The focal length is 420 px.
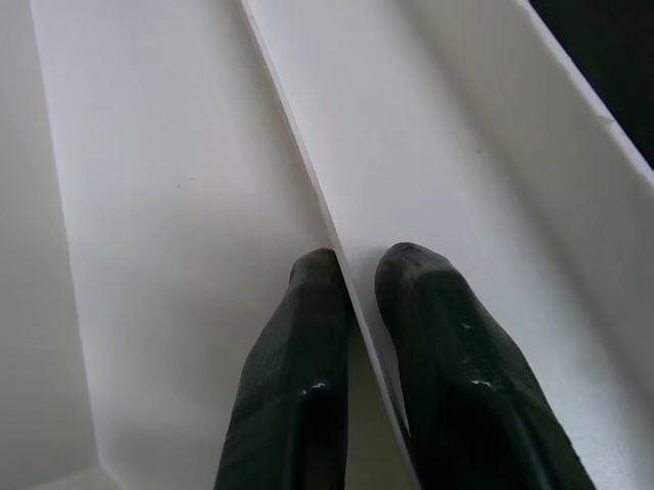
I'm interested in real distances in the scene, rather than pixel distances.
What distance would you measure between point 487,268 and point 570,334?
2.4cm

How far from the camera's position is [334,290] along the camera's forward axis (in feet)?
0.254

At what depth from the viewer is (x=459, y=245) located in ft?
0.355

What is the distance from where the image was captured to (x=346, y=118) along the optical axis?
0.417ft

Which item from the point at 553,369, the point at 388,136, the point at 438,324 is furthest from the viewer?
the point at 388,136

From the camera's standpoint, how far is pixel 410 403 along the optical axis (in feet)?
0.228

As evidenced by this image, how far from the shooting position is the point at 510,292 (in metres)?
0.101

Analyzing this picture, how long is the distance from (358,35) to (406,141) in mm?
46

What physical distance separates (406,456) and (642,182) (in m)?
0.073

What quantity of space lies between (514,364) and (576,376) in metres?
0.042

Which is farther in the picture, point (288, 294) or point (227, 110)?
point (227, 110)

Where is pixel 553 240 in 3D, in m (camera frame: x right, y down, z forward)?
(0.057, -0.001, 0.103)

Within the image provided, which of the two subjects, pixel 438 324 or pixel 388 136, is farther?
pixel 388 136

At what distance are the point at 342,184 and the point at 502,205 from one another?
44 mm

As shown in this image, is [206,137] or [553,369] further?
[206,137]

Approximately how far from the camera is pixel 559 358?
94 millimetres

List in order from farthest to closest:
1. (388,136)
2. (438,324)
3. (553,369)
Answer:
(388,136) → (553,369) → (438,324)

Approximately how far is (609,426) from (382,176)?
0.265 ft

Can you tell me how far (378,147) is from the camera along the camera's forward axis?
0.122 meters

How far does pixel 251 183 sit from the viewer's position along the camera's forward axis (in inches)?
5.03

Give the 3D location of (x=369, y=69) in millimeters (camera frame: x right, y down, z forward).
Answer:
(13, -57, 133)

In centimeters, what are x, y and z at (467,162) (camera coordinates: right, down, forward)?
(3.9, -2.3, 11.6)

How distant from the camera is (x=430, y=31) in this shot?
131 millimetres
